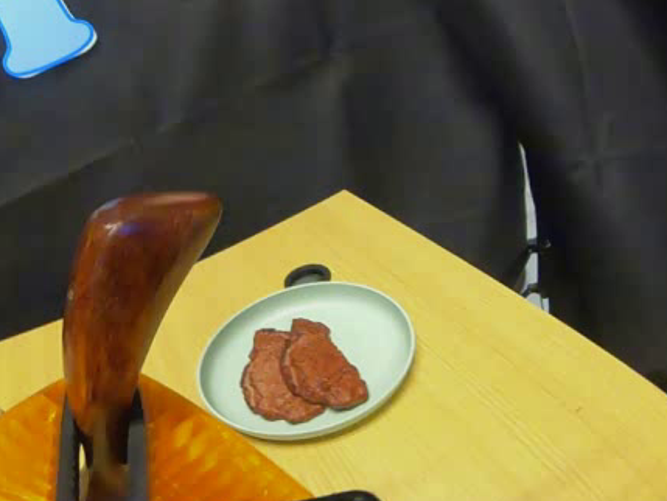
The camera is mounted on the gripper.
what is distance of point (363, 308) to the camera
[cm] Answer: 50.1 centimeters
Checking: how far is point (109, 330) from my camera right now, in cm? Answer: 9.1 centimeters
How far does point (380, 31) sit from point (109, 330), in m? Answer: 0.772 meters
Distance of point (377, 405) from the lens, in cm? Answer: 39.3 centimeters
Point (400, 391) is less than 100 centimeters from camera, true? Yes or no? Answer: Yes
